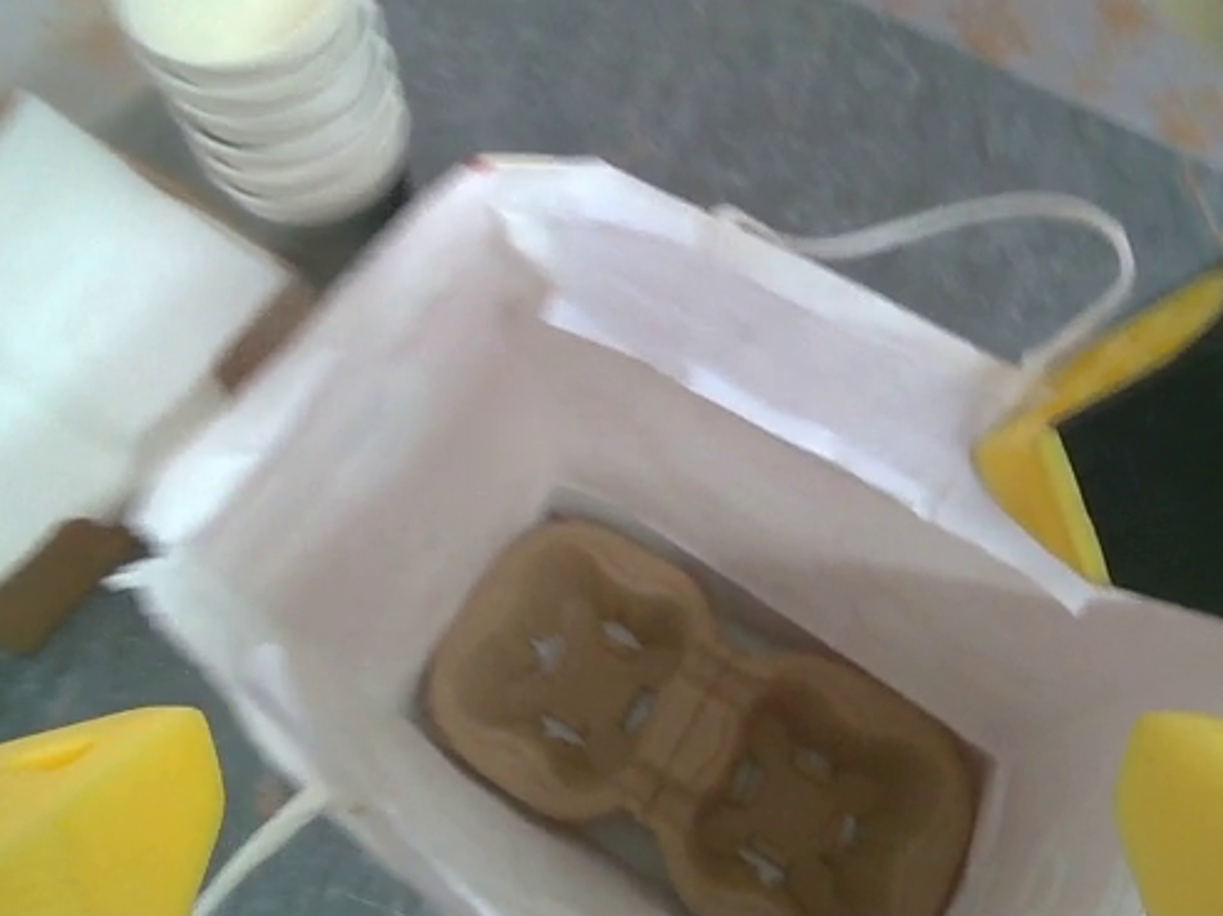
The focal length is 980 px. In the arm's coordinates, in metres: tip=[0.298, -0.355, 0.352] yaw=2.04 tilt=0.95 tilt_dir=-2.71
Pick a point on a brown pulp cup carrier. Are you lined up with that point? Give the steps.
Brown pulp cup carrier: at (804, 800)
Spot straight below the gripper: (633, 876)
Error right in the image ≈ 0.066 m
Error up in the image ≈ 0.026 m
Image right, in the arm's axes = (cos(yaw), sin(yaw)) = (cos(2.04), sin(2.04)) = (-0.452, 0.892)
Image up, in the arm's axes = (-sin(yaw), cos(yaw)) = (-0.892, -0.452)
Move = error right × image right + error up × image up = 0.066 × (-0.452, 0.892) + 0.026 × (-0.892, -0.452) = (-0.053, 0.047) m
Goal = tip + move = (0.298, -0.355) + (-0.053, 0.047) = (0.245, -0.308) m
Distance to move = √((-0.053)² + 0.047²) = 0.071 m
Lined up (within 0.02 m)? 0.071 ≥ 0.02, so no
